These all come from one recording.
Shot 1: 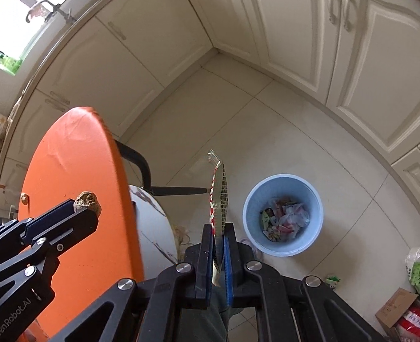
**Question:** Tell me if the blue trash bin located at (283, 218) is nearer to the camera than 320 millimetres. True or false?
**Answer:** false

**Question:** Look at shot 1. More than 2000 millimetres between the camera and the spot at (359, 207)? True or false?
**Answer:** false

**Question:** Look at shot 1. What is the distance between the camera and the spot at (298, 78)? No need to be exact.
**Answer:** 762 millimetres

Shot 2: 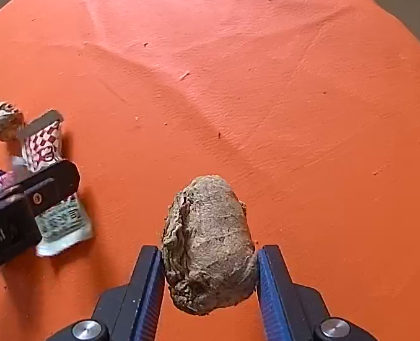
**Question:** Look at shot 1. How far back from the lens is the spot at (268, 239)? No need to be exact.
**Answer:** 698 millimetres

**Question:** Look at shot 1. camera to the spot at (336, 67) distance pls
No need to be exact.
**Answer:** 497 millimetres

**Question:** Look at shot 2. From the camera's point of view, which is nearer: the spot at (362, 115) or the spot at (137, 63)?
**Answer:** the spot at (362, 115)

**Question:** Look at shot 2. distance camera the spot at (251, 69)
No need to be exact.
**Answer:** 177 millimetres

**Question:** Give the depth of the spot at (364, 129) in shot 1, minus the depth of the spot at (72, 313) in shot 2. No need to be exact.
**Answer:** 399 millimetres

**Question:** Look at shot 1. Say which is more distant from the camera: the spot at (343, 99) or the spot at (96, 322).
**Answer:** the spot at (343, 99)

